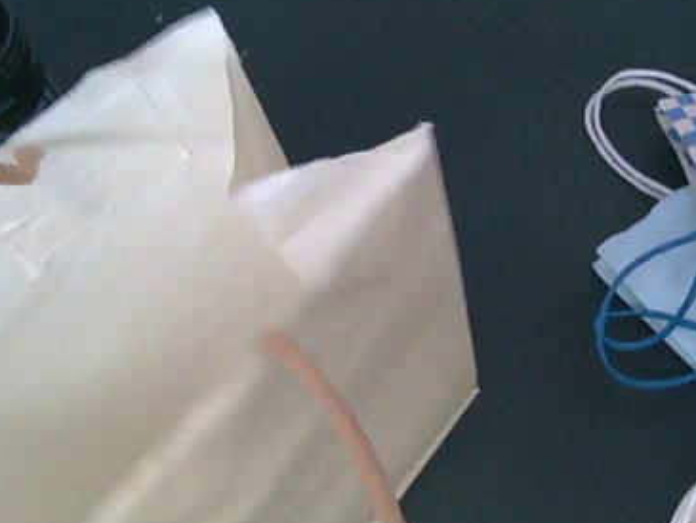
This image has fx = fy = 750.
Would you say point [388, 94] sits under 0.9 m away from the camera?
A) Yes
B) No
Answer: A
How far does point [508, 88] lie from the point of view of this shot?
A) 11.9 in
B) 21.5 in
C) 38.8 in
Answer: B
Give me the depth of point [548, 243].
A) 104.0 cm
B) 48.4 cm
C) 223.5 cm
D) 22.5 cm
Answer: B
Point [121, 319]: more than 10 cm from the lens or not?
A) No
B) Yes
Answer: B
